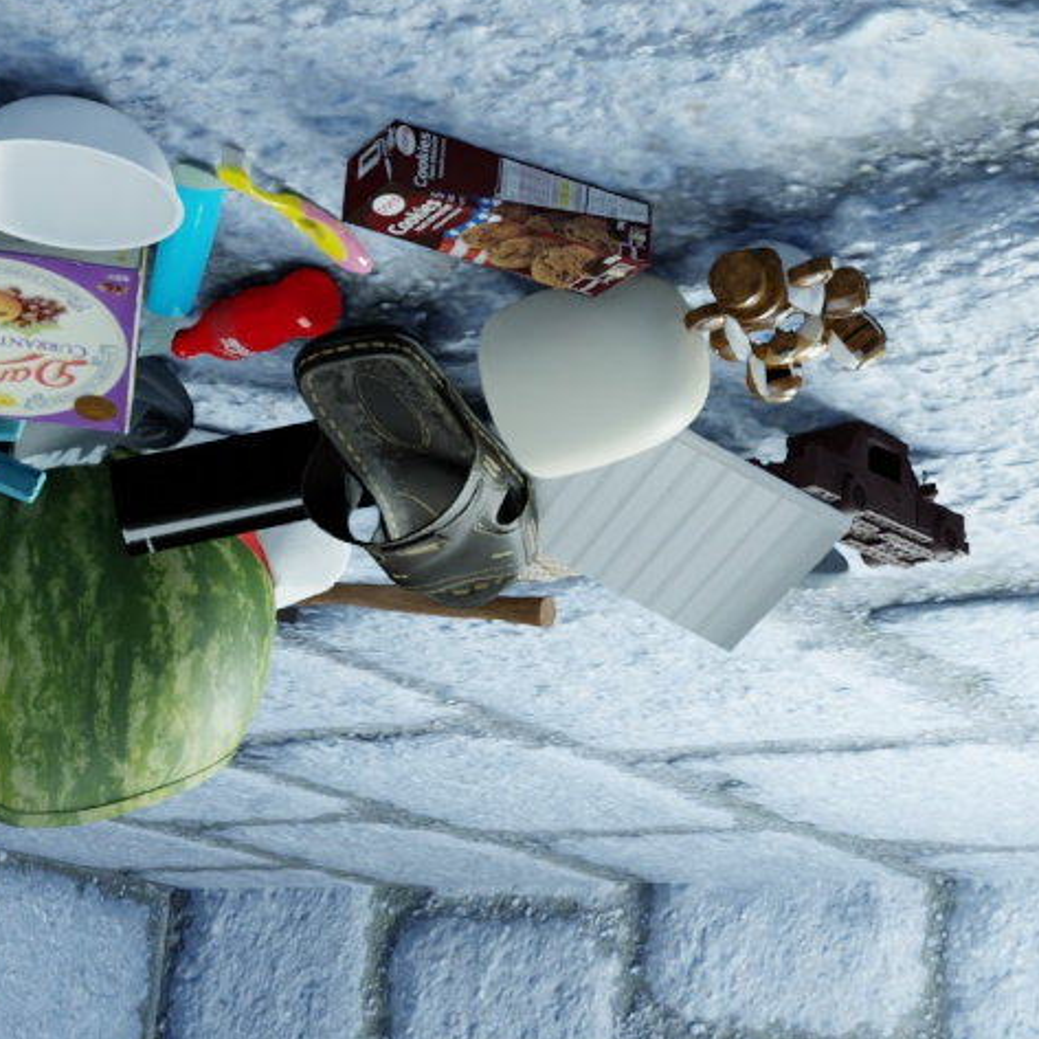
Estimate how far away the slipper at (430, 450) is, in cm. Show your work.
Opposite edges: (301, 349), (498, 595)
Actual size across the view: about 18.3 cm
Size in the image = sqrt((498 - 301)^2 + (595 - 349)^2) = 315 px
Focal length: about 2020 px
Depth = focal length * actual size / size in the image = 2020 * 18.3 / 315 = 117.4 cm
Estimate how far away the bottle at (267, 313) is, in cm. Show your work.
Opposite edges: (172, 352), (340, 289)
Actual size across the view: about 9.9 cm
Size in the image = sqrt((340 - 172)^2 + (352 - 289)^2) = 179 px
Depth = focal length * actual size / size in the image = 2020 * 9.9 / 179 = 111.7 cm
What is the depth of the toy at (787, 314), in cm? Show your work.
Opposite edges: (685, 325), (881, 325)
Actual size across the view: about 9.8 cm
Size in the image = 881 - 685 = 196 px
Depth = focal length * actual size / size in the image = 2020 * 9.8 / 196 = 101.0 cm
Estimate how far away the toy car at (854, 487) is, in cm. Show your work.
Opposite edges: (809, 432), (945, 559)
Actual size across the view: about 11.6 cm
Size in the image = sqrt((945 - 809)^2 + (559 - 432)^2) = 186 px
Depth = focal length * actual size / size in the image = 2020 * 11.6 / 186 = 126.0 cm
